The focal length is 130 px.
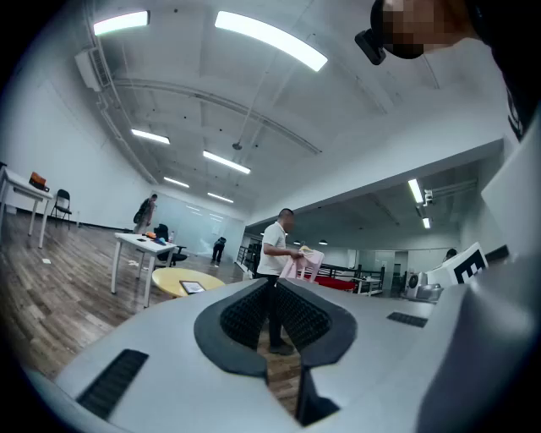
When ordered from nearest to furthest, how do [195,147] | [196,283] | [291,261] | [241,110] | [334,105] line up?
[196,283] < [291,261] < [334,105] < [241,110] < [195,147]

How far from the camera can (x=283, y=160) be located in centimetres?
366.8

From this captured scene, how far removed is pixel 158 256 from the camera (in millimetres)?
2113

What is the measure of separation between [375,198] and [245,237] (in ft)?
20.184

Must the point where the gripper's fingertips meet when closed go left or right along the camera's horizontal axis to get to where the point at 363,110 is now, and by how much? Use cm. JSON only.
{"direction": "right", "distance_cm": 159.1}

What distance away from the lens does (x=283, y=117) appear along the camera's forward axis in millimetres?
2188

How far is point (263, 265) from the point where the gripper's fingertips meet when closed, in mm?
1301

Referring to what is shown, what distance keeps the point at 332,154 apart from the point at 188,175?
6994mm

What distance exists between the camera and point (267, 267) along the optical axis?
4.217 ft

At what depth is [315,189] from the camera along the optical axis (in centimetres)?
250.4

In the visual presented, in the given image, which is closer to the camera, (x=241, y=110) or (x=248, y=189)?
(x=241, y=110)

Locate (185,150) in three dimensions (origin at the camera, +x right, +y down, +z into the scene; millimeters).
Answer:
(-3181, -2460, 3923)

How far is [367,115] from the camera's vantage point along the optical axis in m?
1.579

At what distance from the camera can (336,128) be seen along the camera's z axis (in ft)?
6.939

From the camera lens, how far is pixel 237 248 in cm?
653.2

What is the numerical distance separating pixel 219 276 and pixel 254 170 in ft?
12.405

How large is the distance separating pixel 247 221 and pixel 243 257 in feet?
6.503

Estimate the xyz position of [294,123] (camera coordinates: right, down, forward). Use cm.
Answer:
(47.7, -190.1, 224.8)

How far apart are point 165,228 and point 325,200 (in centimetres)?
360.3

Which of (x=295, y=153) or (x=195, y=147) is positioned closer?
(x=295, y=153)

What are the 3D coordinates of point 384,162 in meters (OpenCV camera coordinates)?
(1.468, -0.695, 1.269)

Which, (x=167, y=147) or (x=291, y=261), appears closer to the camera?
(x=291, y=261)

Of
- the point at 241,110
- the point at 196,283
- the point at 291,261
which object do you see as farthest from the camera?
the point at 241,110

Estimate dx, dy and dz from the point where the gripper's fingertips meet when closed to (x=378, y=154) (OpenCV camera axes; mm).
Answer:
(1477, -913, 1254)

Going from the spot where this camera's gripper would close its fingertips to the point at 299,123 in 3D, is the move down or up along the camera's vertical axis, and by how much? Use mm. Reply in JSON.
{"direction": "up", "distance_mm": 1940}

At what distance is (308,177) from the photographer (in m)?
2.863

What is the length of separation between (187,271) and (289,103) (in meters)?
2.943
